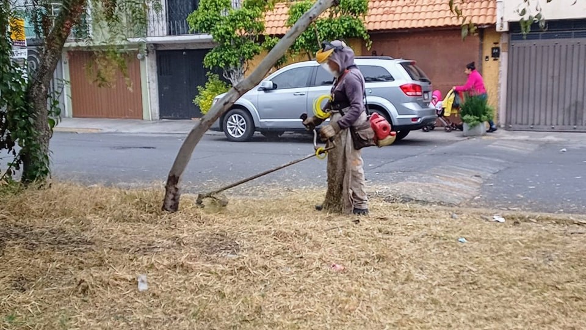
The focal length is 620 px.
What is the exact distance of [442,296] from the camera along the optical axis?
3947 mm

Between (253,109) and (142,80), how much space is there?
30.8 ft

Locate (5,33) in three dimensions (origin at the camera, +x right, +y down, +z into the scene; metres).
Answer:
(-2.79, -1.28, 6.05)

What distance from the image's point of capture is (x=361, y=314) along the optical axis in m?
3.71

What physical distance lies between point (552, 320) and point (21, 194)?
16.7ft

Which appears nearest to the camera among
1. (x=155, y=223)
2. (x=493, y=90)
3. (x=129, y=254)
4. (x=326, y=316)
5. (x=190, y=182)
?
(x=326, y=316)

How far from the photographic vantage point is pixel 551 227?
18.3 ft

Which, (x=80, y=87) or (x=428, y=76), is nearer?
(x=428, y=76)

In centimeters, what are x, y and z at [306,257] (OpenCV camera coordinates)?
(10, 68, 460)

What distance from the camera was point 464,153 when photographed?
11.0 meters

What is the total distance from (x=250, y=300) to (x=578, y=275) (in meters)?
2.24

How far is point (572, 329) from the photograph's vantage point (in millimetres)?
3471

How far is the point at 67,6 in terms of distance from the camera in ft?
17.9

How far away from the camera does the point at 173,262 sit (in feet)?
14.7

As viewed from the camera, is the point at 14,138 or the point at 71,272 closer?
the point at 71,272

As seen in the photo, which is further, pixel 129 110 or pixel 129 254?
pixel 129 110

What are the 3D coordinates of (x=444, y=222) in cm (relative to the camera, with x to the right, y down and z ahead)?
(139, 52, 571)

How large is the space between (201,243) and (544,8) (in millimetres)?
12675

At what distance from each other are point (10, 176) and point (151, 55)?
15960 millimetres

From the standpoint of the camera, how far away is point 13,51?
778 cm

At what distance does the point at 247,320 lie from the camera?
3.66 meters

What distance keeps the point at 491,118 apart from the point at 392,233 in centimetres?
989

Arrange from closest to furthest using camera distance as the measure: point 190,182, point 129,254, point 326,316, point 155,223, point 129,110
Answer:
point 326,316 → point 129,254 → point 155,223 → point 190,182 → point 129,110
